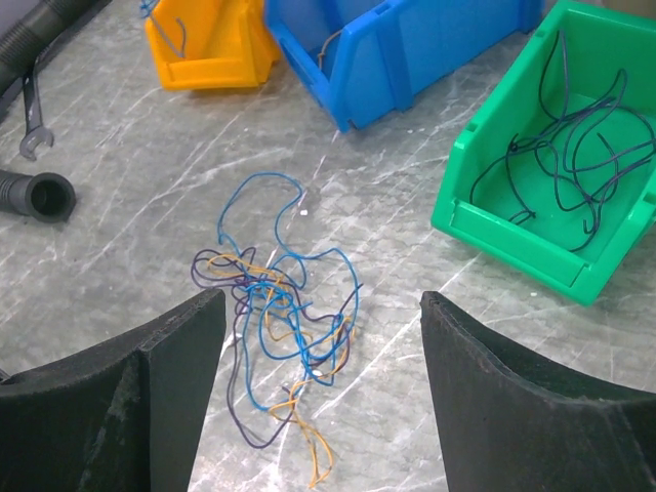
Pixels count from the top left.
Relative to the gripper, the orange bin @ <226, 67> is on the left.
The sideways direction that takes the gripper away from the blue bin @ <367, 48> is left.
